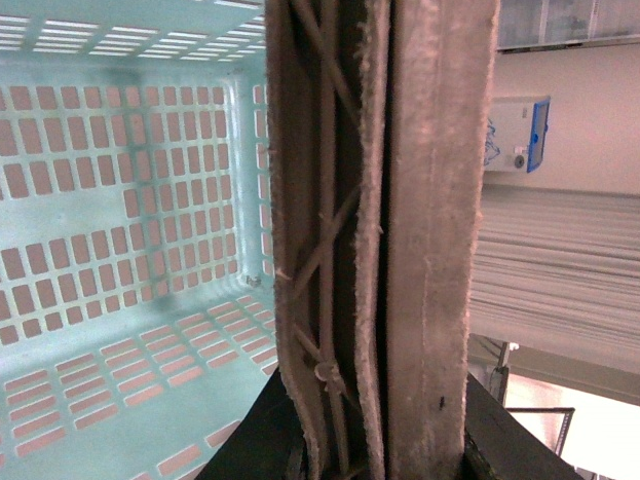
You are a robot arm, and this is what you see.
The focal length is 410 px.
Which one is deeper in the image, the surface at <19, 38> or the surface at <396, 248>?
A: the surface at <19, 38> B: the surface at <396, 248>
Answer: A
Which one is deeper in the image, the surface at <344, 457> or the surface at <123, 222>?
A: the surface at <123, 222> B: the surface at <344, 457>
Answer: A
Which one is deeper in the image, the surface at <55, 271> or the surface at <280, 182>?
A: the surface at <55, 271> B: the surface at <280, 182>
Answer: A
Can you estimate how far the surface at <344, 457> is from the surface at <396, 248>?
A: 3.9 cm B: 2.2 cm
Answer: A
I need the actual distance from the surface at <55, 271> to the surface at <280, 182>, not the on-screen one.
A: 57.0 cm B: 29.2 cm
Answer: B
How far back from the lens is the surface at <249, 382>?
A: 30.0 cm B: 14.2 cm
Answer: A
Tell me how far it is between the surface at <249, 382> and the surface at <123, 222>.
A: 9.3 cm B: 15.7 cm
Answer: B
